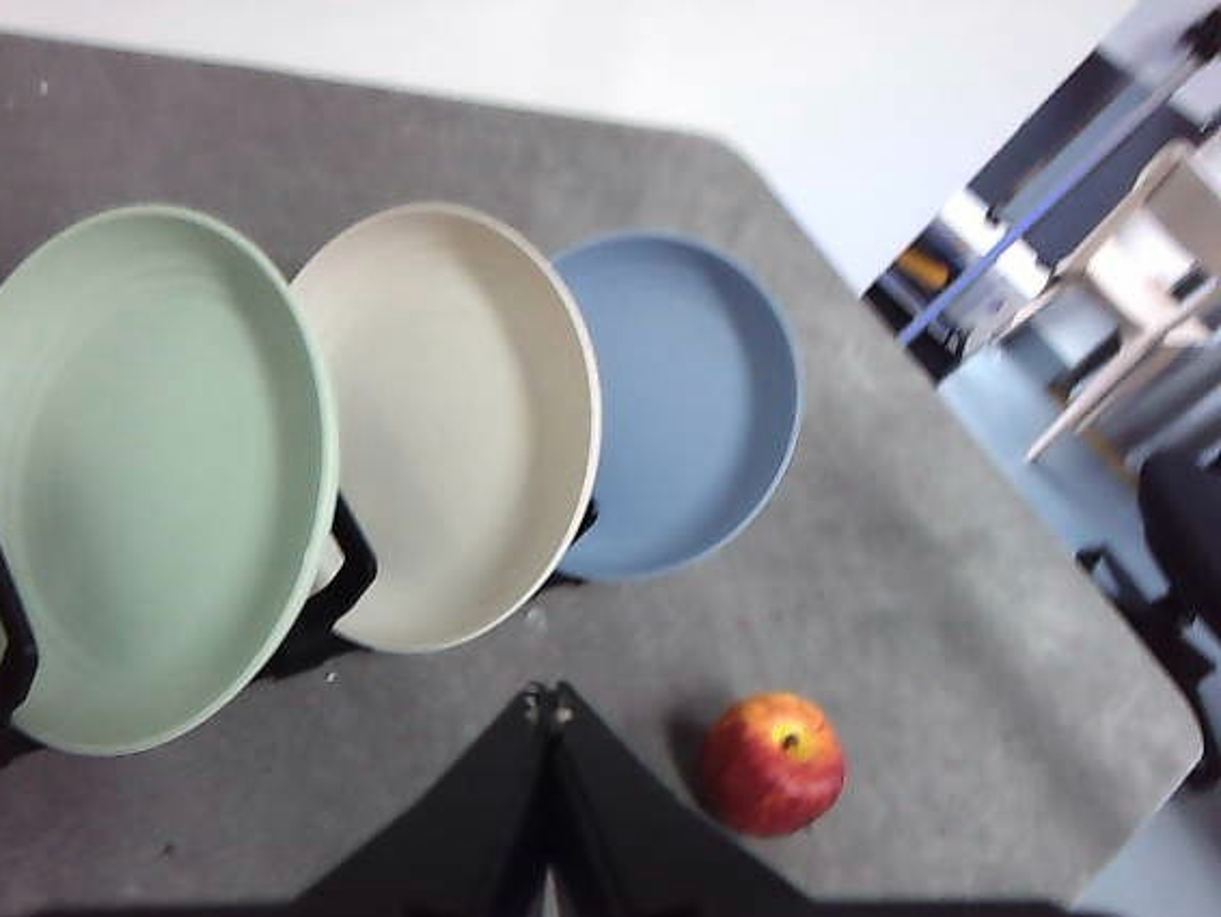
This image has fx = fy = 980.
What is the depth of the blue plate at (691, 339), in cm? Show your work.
Real size ~ 17.7 cm
Edges: (675, 237), (682, 565)
Size in the image = sqrt((682 - 675)**2 + (565 - 237)**2) = 328 px
Depth = focal length * real size / size in the image = 980 * 17.7 / 328 = 52.9 cm
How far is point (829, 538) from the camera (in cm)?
72.8
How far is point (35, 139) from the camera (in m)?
0.576
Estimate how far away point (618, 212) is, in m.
0.856
